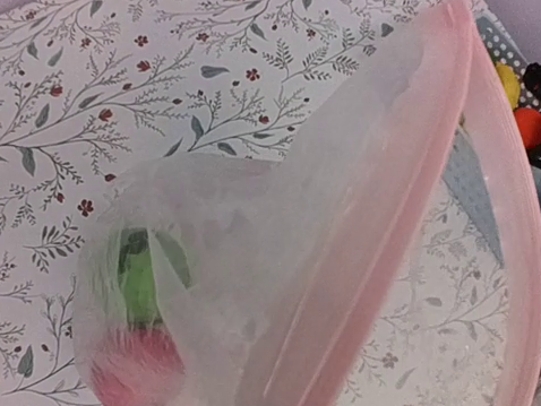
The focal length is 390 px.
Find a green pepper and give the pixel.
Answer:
(139, 281)

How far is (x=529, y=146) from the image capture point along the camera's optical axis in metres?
0.410

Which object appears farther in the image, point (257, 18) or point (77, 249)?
point (257, 18)

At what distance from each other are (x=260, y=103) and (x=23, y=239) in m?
0.294

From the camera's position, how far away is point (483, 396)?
1.224 ft

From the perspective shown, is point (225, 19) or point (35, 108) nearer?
point (35, 108)

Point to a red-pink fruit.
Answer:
[134,371]

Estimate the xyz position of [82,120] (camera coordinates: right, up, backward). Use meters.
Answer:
(-0.204, 0.092, -0.381)

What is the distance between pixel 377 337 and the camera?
0.372 metres

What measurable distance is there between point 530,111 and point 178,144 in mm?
434

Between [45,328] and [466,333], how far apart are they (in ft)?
1.487

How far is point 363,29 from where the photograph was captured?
0.486m

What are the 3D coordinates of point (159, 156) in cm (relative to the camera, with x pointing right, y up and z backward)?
(-11.4, 4.8, -38.4)

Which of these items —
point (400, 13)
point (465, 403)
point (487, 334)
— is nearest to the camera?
point (465, 403)

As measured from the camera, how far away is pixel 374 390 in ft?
1.165

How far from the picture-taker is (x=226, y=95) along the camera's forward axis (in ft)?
1.370

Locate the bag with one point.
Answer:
(275, 241)

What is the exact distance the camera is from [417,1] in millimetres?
530

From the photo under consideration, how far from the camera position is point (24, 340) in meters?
0.308

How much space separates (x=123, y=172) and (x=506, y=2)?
2.373 feet
